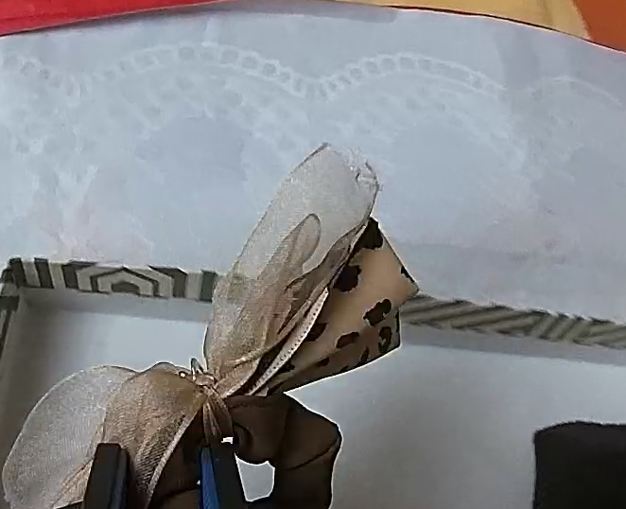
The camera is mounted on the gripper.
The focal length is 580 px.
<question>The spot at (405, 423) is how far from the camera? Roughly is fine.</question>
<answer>0.23 m</answer>
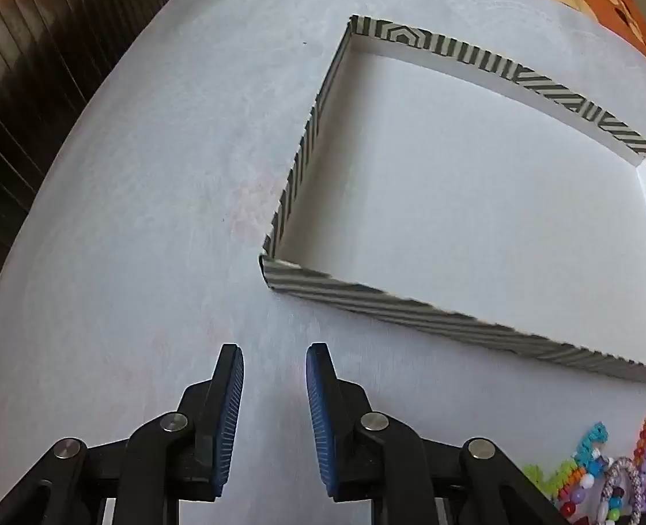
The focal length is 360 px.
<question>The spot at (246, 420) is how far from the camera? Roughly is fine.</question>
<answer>0.15 m</answer>
